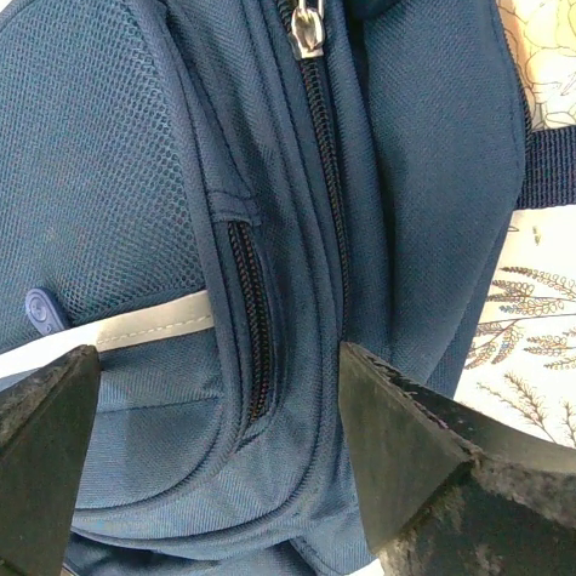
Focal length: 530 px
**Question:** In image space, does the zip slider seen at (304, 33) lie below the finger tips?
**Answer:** no

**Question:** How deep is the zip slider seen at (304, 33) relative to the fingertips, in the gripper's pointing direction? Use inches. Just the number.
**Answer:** 1.8

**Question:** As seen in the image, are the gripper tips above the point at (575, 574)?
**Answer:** yes

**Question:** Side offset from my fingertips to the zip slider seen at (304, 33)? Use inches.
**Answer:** 0.8 to the right

